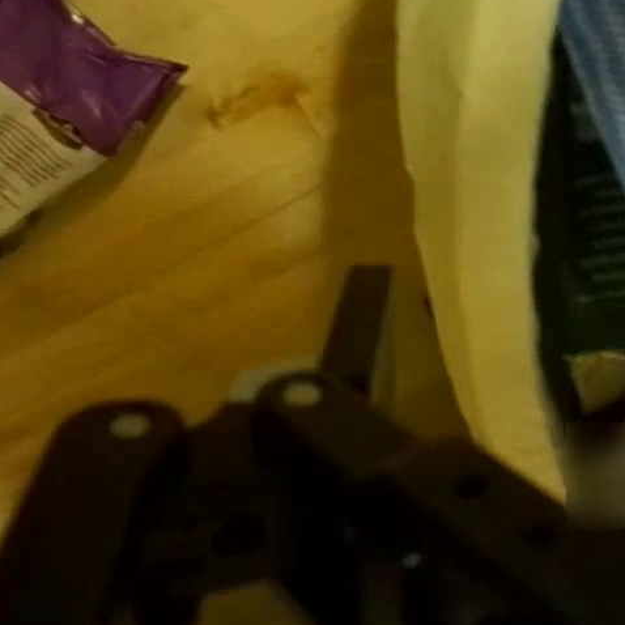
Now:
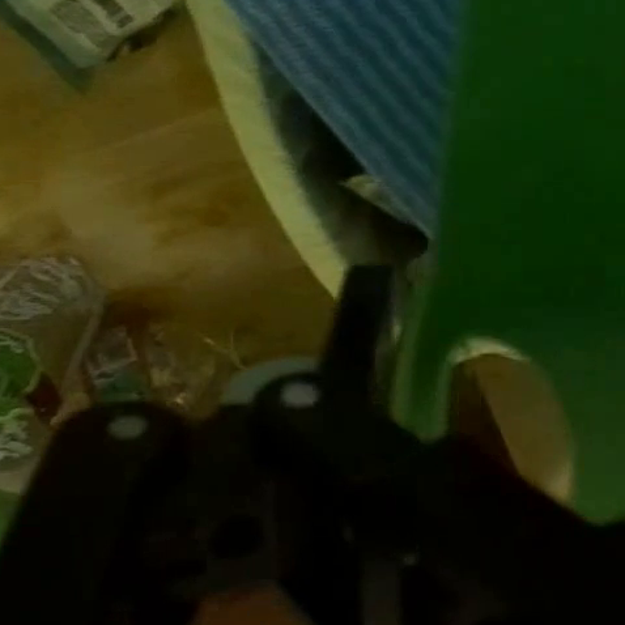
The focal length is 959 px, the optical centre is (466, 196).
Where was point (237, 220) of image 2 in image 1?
hidden
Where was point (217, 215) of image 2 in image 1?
hidden
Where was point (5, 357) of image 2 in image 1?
out of view
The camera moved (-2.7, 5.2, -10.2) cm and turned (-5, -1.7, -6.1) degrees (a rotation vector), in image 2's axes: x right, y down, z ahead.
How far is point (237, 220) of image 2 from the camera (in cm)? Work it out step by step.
Same point in image 1: hidden, so can't triangulate
Depth by eye: about 55.8 cm
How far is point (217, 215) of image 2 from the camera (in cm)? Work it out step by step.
Same point in image 1: hidden, so can't triangulate
Depth by eye: about 55.5 cm
